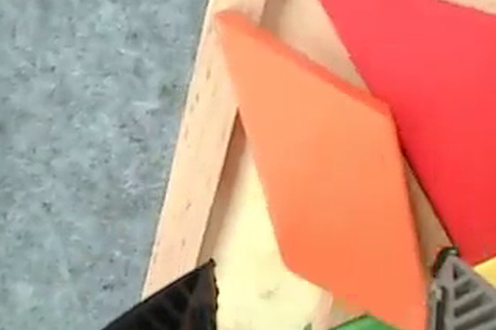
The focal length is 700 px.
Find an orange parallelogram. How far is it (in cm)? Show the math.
Pixel: (329, 174)
Edges: (264, 191), (400, 151)
Apparent span = √((400 - 264)² + (191 - 151)²) = 142 px
Physical span ≈ 2.6 cm
Distance from the camera = focal length · physical span / apparent span = 700 · 2.6 / 142 = 12.8 cm
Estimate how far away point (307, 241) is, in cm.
13.2
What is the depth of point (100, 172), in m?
0.147
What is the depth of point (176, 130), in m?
0.142
